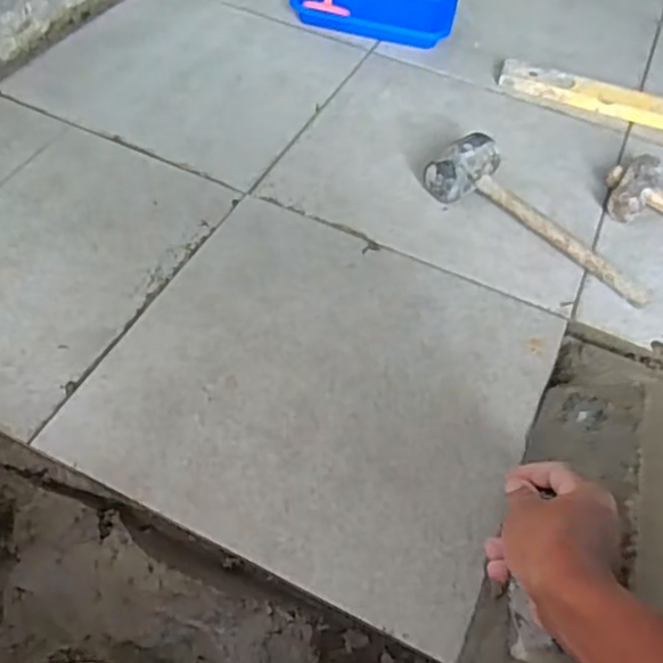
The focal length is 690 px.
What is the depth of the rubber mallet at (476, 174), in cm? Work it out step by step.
Opposite edges: (464, 136), (637, 306)
Physical span ≈ 28.3 cm
Span in the image = √((637 − 464)² + (306 − 136)²) = 243 px
Depth = focal length × physical span ÷ span in the image = 690 × 28.3 ÷ 243 = 80.4 cm
